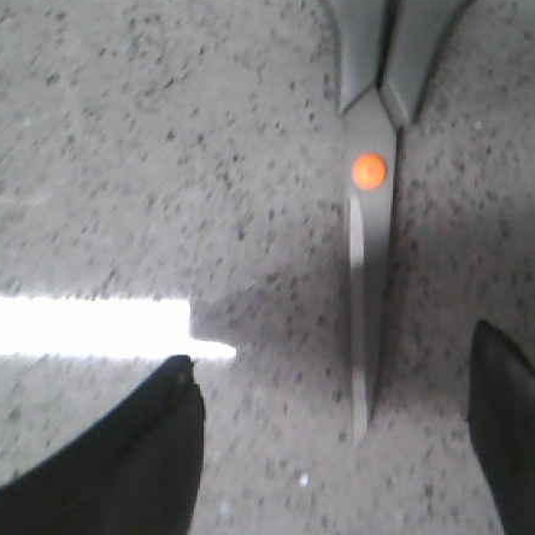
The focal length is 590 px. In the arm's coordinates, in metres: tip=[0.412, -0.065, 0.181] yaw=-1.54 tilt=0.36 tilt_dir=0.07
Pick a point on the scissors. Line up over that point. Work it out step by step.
Scissors: pixel (371, 198)
Where the gripper would land: (344, 336)
Offset right in the image ~ 0.009 m
Offset up in the image ~ 0.042 m
Image right, in the arm's axes = (cos(yaw), sin(yaw)) = (cos(-1.54), sin(-1.54)) = (0.031, -1.000)
Image up, in the arm's axes = (-sin(yaw), cos(yaw)) = (1.000, 0.031)
Move = offset right * image right + offset up * image up = 0.009 * (0.031, -1.000) + 0.042 * (1.000, 0.031) = (0.042, -0.008) m
New position = tip + move = (0.412, -0.065) + (0.042, -0.008) = (0.454, -0.073) m
Distance to move = sqrt(0.042**2 + (-0.008)**2) = 0.043 m
Lined up before moving (within 0.02 m)? 0.043 >= 0.02, so no
